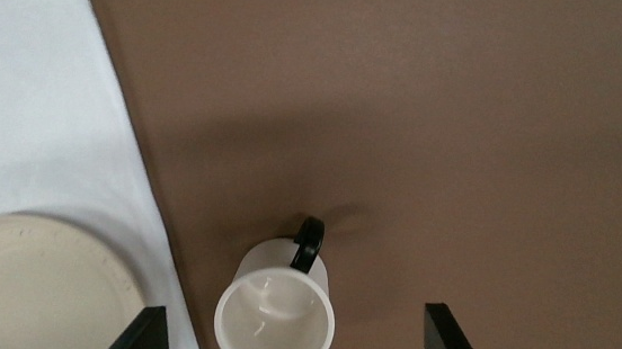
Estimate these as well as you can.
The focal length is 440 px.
Looking at the image, the cup is positioned relative to the dark handle in this vertical direction: down.
From the camera's view, the hand is located, with respect to the plate at (x=50, y=297), on the right.
The cup sits, compared with the plate at (x=50, y=297), to the right in the photo.
